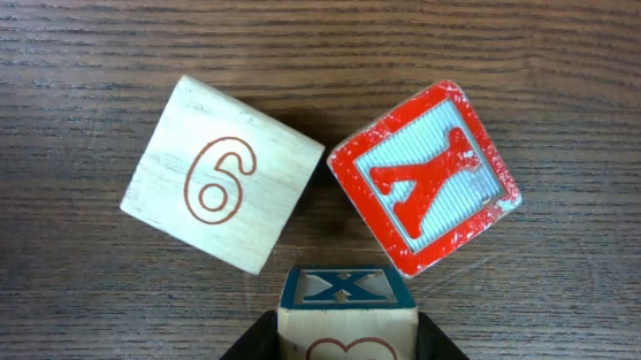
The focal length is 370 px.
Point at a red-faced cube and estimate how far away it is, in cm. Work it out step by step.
Position in the image: (420, 170)
Edges: (386, 114), (467, 240)
Apparent size = √((467 − 386)² + (240 − 114)²) = 150 px
Real size ≈ 3.0 cm
Distance = focal length × real size / apparent size = 370 × 3.0 / 150 = 7.4 cm
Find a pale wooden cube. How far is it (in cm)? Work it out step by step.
Position in the image: (228, 163)
Edges: (150, 140), (291, 211)
Apparent size = √((291 − 150)² + (211 − 140)²) = 158 px
Real size ≈ 3.0 cm
Distance = focal length × real size / apparent size = 370 × 3.0 / 158 = 7.0 cm
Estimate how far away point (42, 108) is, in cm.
9.7
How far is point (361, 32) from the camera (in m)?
0.099
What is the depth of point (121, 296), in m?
0.104
